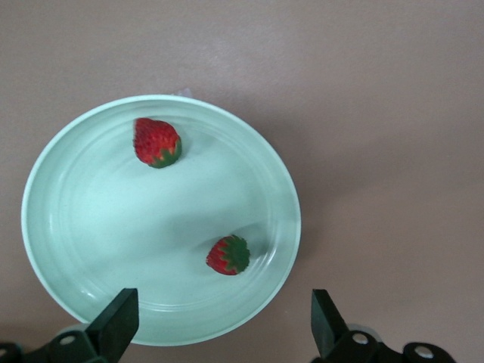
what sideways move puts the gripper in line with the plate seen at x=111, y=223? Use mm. To line the gripper up with the plate seen at x=111, y=223, it needs to move 93 mm to the left.
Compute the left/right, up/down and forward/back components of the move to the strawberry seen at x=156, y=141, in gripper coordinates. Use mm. Using the gripper's own axes, the move from the fingertips to the strawberry seen at x=156, y=141 is 48 mm to the left, 88 mm up and 40 mm forward.
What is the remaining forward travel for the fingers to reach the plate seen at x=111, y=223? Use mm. The remaining forward travel before the fingers are even with the plate seen at x=111, y=223 is 66 mm.
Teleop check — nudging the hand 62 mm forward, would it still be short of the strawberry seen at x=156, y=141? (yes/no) No.
